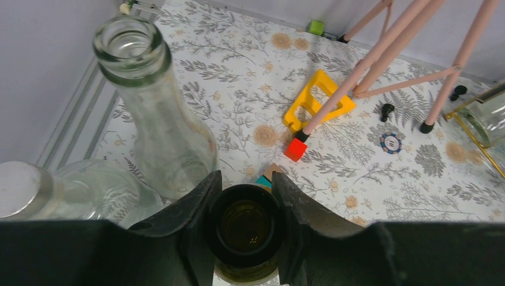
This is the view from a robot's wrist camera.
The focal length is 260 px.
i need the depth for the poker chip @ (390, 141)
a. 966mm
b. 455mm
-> b. 455mm
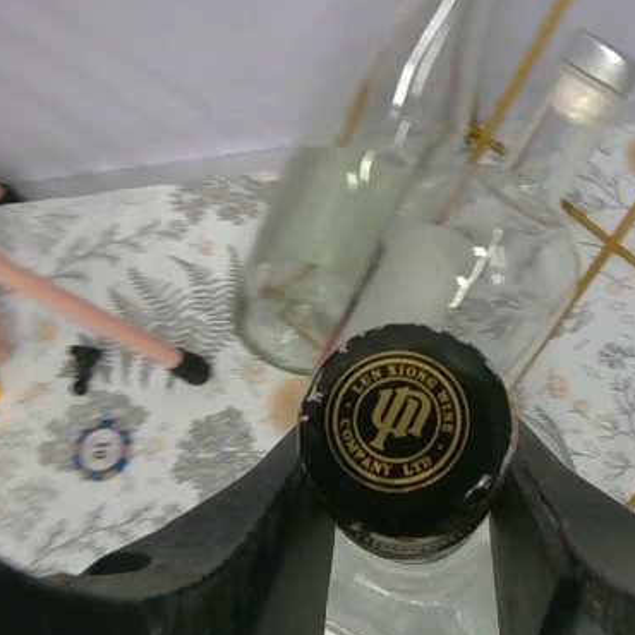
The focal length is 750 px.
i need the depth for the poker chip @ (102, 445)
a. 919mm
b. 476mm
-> b. 476mm
